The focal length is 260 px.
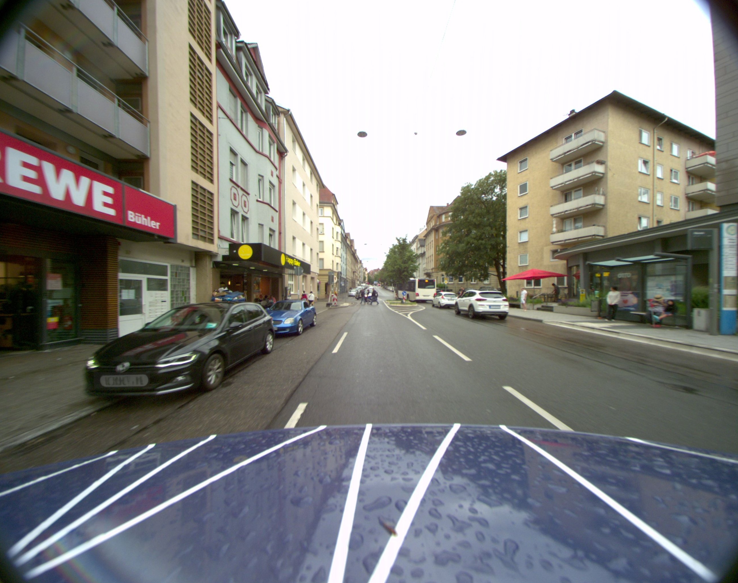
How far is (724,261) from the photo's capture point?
8.04 m

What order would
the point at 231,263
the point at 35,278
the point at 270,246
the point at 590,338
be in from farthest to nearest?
1. the point at 270,246
2. the point at 231,263
3. the point at 590,338
4. the point at 35,278

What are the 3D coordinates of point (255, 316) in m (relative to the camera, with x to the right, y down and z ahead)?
(-2.88, 0.64, 6.58)

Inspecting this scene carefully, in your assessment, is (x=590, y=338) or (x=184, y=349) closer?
(x=184, y=349)

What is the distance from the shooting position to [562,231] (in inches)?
1016

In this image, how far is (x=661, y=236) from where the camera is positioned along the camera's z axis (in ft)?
44.2

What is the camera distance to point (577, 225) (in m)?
24.9

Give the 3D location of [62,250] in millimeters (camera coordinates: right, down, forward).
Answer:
(-8329, -1116, 7082)

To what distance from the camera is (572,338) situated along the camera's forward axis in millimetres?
9191

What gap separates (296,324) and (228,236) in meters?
7.26

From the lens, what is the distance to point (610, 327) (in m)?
10.4

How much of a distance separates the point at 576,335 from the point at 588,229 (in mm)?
18544

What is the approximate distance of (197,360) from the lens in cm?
415

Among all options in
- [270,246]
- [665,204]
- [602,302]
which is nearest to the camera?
[602,302]

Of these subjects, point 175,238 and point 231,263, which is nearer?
point 175,238

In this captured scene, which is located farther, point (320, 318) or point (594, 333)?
point (320, 318)

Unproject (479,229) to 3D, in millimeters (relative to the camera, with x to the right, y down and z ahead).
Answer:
(14703, -8230, 34822)

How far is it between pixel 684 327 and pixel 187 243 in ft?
60.7

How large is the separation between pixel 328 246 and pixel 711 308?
43.3m

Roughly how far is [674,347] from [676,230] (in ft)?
30.6

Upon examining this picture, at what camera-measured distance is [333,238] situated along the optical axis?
4860 cm

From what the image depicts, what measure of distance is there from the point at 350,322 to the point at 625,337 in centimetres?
1089

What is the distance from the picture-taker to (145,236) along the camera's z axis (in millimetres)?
7441
